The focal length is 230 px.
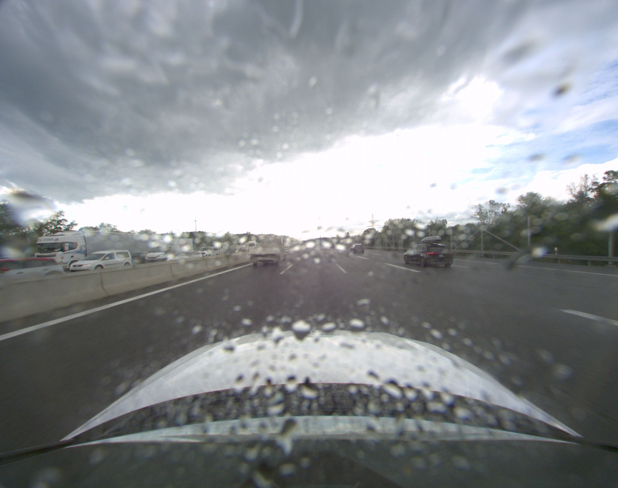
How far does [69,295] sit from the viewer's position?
20.7ft

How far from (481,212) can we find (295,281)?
296 ft

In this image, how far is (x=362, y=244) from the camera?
129 ft

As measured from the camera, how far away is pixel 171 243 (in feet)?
90.6

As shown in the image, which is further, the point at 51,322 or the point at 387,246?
the point at 387,246

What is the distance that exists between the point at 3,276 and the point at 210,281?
8539 mm

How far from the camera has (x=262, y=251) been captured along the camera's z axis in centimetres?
1487

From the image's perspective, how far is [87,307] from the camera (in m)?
5.71

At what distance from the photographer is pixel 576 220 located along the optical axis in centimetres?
4029

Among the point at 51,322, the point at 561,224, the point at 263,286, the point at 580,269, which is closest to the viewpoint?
the point at 51,322

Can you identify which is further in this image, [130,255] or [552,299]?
[130,255]

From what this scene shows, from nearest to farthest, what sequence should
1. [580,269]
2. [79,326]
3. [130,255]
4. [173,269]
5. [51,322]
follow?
1. [79,326]
2. [51,322]
3. [173,269]
4. [580,269]
5. [130,255]

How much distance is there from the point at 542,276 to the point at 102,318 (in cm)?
1505

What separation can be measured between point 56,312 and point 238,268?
382 inches

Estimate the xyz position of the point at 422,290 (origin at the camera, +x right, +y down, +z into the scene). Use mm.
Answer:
(3394, 1478, 7216)

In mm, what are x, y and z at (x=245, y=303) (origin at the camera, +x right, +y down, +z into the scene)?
(-1753, 1557, 5976)

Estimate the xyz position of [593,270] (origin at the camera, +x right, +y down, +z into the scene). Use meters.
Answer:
(13.93, 1.39, 11.50)

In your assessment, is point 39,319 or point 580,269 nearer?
point 39,319

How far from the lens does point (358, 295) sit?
21.7 ft

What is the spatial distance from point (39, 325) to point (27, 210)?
75.5 meters

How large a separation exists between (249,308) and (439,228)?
283 ft

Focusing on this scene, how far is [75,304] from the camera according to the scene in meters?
6.36

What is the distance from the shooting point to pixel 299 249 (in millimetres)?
76712
